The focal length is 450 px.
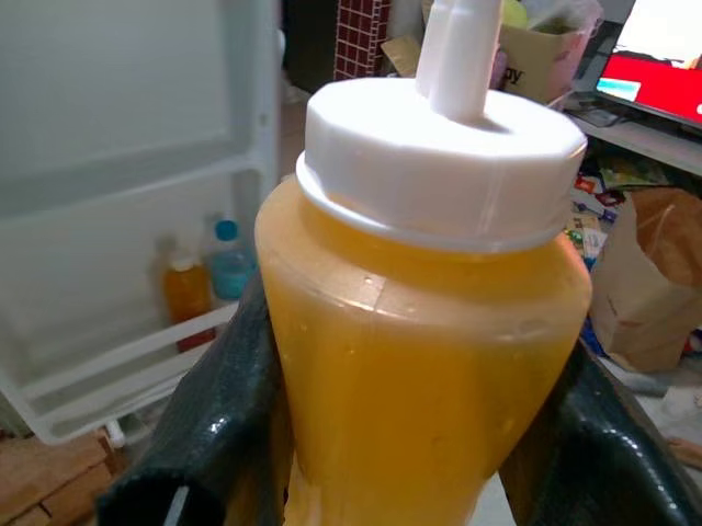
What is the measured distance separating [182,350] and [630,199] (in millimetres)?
999

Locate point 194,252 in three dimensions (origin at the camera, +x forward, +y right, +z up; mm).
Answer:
(623, -218, 9)

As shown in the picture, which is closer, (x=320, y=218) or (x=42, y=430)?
(x=320, y=218)

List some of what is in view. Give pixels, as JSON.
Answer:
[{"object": "orange squeeze bottle", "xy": [427, 330]}]

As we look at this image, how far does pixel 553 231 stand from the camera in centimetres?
6.4

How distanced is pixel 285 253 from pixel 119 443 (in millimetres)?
937

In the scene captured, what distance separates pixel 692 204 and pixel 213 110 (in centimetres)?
103.4

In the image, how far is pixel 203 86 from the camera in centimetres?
48.7

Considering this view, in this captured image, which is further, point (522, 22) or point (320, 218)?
point (522, 22)

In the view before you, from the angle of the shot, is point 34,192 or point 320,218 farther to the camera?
point 34,192

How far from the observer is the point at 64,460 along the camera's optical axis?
0.656 meters

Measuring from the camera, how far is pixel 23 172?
0.430 m

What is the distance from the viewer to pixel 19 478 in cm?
62.7

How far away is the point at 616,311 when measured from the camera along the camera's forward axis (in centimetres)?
100.6

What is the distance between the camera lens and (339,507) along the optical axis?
74 mm

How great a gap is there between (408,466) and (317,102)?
5.4 cm

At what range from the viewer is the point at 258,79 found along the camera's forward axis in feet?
1.523

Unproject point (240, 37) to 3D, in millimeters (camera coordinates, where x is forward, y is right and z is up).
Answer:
(450, -111, 227)
